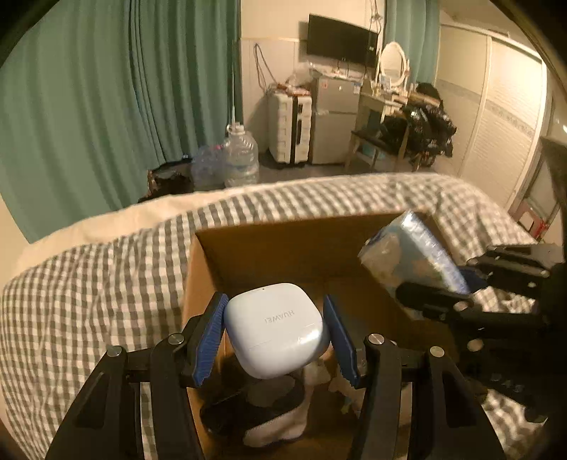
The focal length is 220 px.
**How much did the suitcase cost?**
The photo cannot tell.

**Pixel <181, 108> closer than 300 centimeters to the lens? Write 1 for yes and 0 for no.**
1

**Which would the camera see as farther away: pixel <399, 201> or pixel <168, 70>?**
I think pixel <168, 70>.

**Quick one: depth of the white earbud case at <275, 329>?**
Roughly 9.7 centimeters from the viewpoint.

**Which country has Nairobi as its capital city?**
Nairobi is the capital city of Kenya.

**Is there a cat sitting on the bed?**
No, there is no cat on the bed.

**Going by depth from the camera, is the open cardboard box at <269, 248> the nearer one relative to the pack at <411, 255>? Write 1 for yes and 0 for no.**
0

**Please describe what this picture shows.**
Black robotic grippers with blue fingertips hold a small, rounded white case above an open cardboard box on a checkered bed, with curtains, a suitcase and a cluttered desk in the background.

